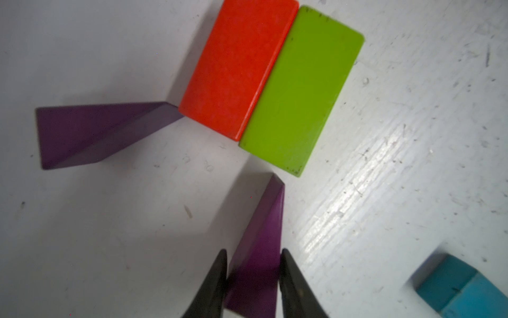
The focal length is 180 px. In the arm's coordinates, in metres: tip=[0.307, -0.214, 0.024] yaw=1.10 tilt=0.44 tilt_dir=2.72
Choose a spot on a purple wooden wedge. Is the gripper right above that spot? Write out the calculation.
Purple wooden wedge: at (85, 133)
Spot straight below the gripper: (253, 256)
Gap right in the image ≈ -0.073 m
Gap up in the image ≈ 0.060 m
Image right, in the arm's axes = (cos(yaw), sin(yaw)) = (cos(1.10), sin(1.10)) = (0.454, 0.891)
Image up, in the arm's axes = (-sin(yaw), cos(yaw)) = (-0.891, 0.454)
Move = gap right × image right + gap up × image up = -0.073 × (0.454, 0.891) + 0.060 × (-0.891, 0.454) = (-0.087, -0.038) m
Target = tip + move = (0.307, -0.214) + (-0.087, -0.038) = (0.220, -0.252) m
Distance to move = √((-0.087)² + (-0.038)²) = 0.095 m
Lined up (within 0.02 m)? 0.095 ≥ 0.02, so no
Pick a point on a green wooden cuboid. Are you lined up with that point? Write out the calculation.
Green wooden cuboid: at (321, 47)
Spot straight below the gripper: (253, 256)
Gap right in the image ≈ 0.029 m
Gap up in the image ≈ 0.092 m
Image right, in the arm's axes = (cos(yaw), sin(yaw)) = (cos(1.10), sin(1.10)) = (0.454, 0.891)
Image up, in the arm's axes = (-sin(yaw), cos(yaw)) = (-0.891, 0.454)
Move = gap right × image right + gap up × image up = 0.029 × (0.454, 0.891) + 0.092 × (-0.891, 0.454) = (-0.069, 0.068) m
Target = tip + move = (0.307, -0.214) + (-0.069, 0.068) = (0.238, -0.146) m
Distance to move = √((-0.069)² + 0.068²) = 0.097 m
Lined up (within 0.02 m)? 0.097 ≥ 0.02, so no
